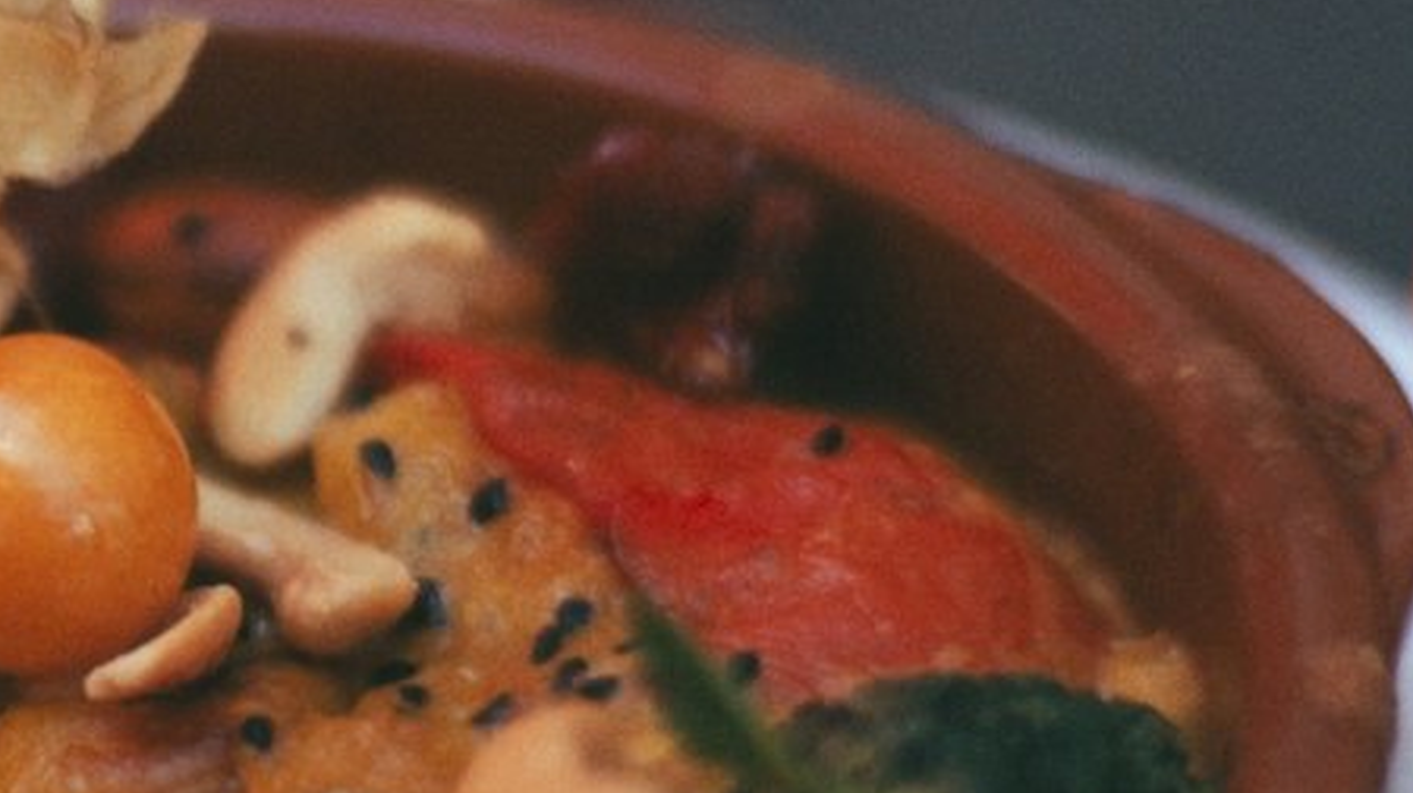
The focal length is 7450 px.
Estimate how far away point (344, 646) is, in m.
0.451
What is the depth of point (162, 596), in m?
0.444
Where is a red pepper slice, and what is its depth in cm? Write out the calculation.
Location: (778, 517)
Edges: (382, 354), (1106, 652)
Size in the image = sqrt((1106 - 382)^2 + (652 - 354)^2) = 783 px
Physical size ≈ 4.8 cm
Depth = focal length * physical size / size in the image = 7450 * 4.8 / 783 = 45.7 cm
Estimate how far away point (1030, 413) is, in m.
0.467
